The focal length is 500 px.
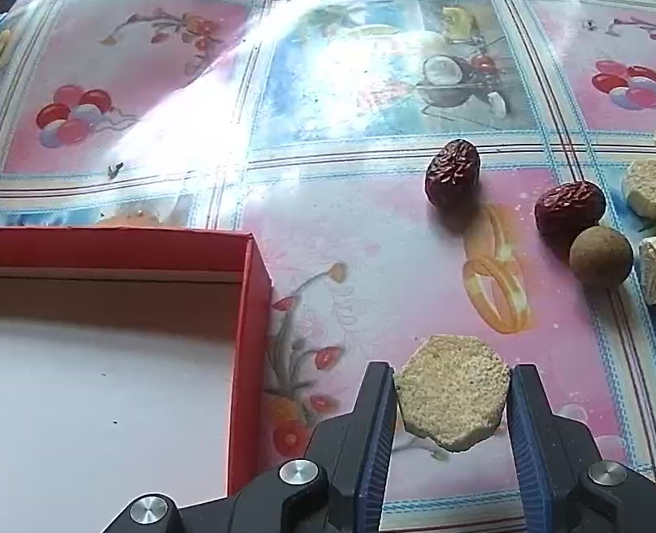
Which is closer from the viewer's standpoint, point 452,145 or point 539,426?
point 539,426

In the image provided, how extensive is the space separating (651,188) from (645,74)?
100 millimetres

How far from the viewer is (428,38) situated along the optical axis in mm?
244

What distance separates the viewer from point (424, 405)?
0.350 feet

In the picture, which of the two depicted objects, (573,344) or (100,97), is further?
(100,97)

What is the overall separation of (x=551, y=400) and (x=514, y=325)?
1.13 inches

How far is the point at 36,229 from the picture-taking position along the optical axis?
16.6 centimetres

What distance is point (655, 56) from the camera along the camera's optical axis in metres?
0.22

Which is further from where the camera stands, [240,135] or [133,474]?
[240,135]

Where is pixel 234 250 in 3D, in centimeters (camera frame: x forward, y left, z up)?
(16.1, 3.1, 0.5)

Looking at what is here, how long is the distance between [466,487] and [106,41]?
28.9 cm

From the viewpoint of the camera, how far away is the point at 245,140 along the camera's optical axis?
0.22 meters

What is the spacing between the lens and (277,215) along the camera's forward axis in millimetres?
196

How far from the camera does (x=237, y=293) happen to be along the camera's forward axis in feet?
0.58

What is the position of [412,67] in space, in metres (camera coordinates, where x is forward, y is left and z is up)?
(0.232, -0.039, 0.099)

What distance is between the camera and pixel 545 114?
20.4cm

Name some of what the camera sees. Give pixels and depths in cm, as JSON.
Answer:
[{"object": "red box", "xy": [48, 251], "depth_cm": 17.5}, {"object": "desk", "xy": [373, 73], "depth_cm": 23.3}, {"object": "glossy tablecloth", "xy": [292, 0], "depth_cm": 28.3}]

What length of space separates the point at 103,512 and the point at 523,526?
5.18 inches
